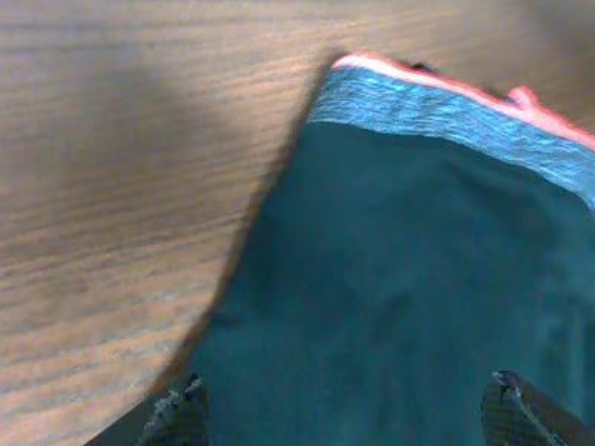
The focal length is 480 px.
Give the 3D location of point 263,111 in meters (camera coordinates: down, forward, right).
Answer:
(-0.059, 0.260, -0.017)

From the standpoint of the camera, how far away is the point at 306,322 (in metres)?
0.23

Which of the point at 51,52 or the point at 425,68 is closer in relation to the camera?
the point at 51,52

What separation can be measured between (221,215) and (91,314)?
72 millimetres

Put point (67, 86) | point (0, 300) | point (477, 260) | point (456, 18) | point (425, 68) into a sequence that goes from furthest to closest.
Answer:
point (456, 18) → point (425, 68) → point (477, 260) → point (67, 86) → point (0, 300)

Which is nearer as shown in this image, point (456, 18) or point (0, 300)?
point (0, 300)

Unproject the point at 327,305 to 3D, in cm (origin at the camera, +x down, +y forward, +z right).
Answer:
(4.1, 23.8, 1.5)

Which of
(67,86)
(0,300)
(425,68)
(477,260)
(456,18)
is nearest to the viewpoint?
(0,300)

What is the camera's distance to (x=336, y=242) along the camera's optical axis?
0.813ft

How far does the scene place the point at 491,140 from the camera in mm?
279

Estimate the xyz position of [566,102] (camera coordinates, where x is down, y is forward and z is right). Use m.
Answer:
(-0.083, 0.313, 0.184)

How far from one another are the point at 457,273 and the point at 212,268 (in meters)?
0.13

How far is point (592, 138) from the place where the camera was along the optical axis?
29.3cm

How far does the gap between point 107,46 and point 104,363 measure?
153 millimetres

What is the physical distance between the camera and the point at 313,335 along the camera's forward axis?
0.23m

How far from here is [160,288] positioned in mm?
226

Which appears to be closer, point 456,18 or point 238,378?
point 238,378

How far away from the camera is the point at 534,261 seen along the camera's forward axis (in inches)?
10.68

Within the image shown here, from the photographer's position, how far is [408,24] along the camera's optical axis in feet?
0.98

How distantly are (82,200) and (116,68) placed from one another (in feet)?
0.23

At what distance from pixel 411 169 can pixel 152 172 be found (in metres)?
0.14

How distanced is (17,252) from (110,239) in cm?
3.7

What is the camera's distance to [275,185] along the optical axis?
0.25 meters
